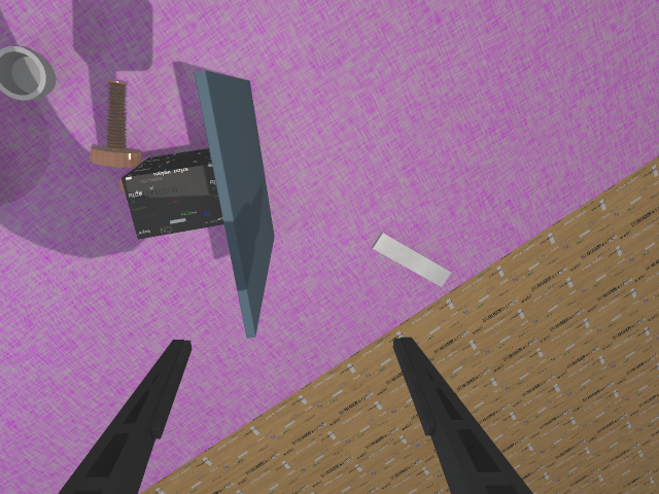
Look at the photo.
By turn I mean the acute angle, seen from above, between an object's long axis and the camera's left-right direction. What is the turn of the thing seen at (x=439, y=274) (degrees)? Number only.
33
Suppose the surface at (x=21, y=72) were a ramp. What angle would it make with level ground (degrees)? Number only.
0
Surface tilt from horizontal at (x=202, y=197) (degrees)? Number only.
0
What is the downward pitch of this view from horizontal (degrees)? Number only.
67
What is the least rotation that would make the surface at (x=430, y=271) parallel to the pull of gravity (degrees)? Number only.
90
